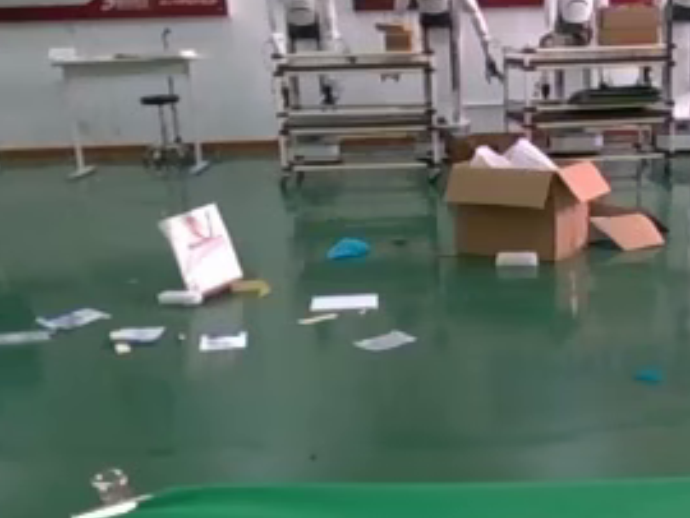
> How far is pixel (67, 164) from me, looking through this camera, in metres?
6.58 m.
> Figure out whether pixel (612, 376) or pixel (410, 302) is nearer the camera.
Pixel (612, 376).
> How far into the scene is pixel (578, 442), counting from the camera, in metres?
2.55 m.
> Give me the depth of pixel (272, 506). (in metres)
0.78 m.
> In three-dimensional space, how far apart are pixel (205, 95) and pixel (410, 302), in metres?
3.01 m.
